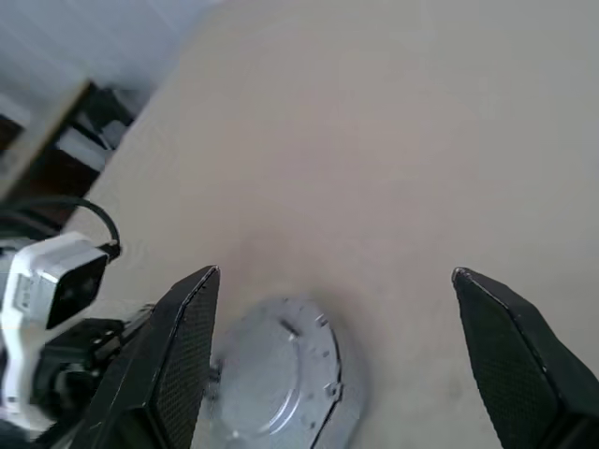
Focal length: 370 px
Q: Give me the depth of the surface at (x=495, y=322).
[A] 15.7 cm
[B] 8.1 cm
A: B
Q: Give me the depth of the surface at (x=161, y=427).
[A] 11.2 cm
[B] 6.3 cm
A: B
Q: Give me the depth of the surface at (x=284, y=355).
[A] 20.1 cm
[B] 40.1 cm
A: A
